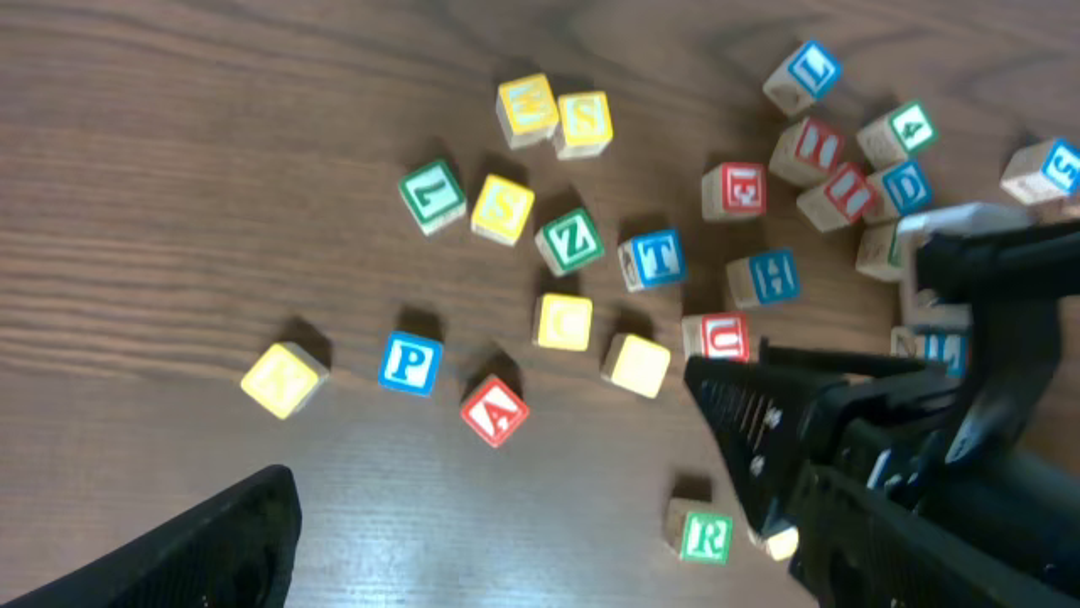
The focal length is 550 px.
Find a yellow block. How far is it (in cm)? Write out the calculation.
Position in the image: (564, 323)
Opposite edges: (561, 349), (567, 295)
Size in pixels = √((567 - 561)² + (349 - 295)²) = 54 px
True size ≈ 3.2 cm
Distance = focal length · true size / size in pixels = 550 · 3.2 / 54 = 32.6 cm
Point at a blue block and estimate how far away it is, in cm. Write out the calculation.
Position in the image: (410, 357)
Opposite edges: (383, 357), (437, 371)
Size in pixels = √((437 - 383)² + (371 - 357)²) = 56 px
True size ≈ 3.1 cm
Distance = focal length · true size / size in pixels = 550 · 3.1 / 56 = 30.4 cm
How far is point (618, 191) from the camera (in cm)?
36.7
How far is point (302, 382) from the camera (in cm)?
30.3
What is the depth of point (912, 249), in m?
0.176
